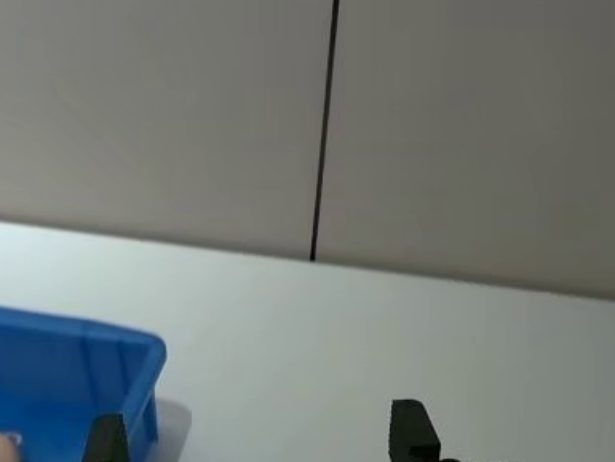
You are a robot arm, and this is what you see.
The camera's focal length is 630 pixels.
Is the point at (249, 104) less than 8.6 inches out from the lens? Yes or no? No.
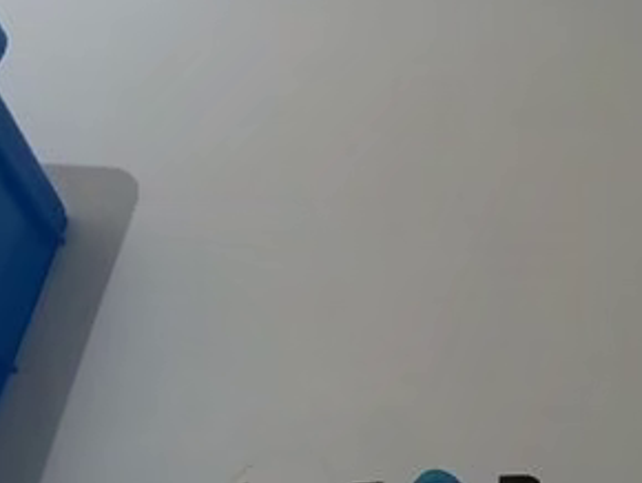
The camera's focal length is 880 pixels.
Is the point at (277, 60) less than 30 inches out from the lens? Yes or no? Yes.
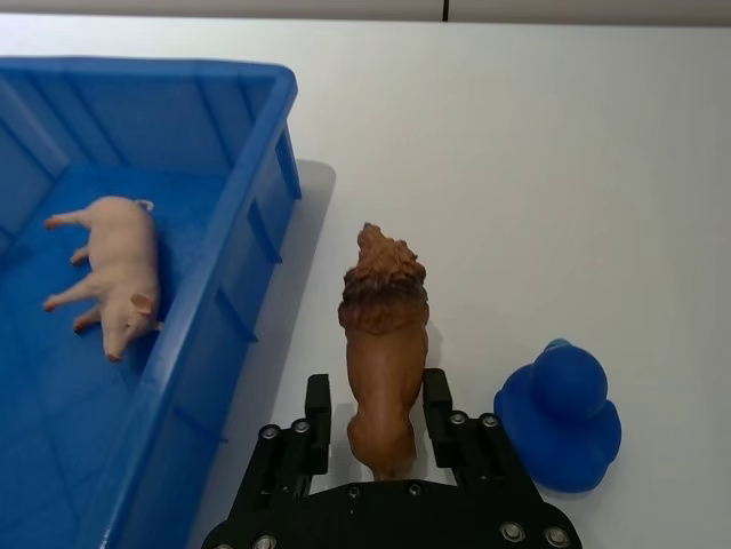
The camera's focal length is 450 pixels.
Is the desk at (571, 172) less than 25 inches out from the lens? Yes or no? Yes.
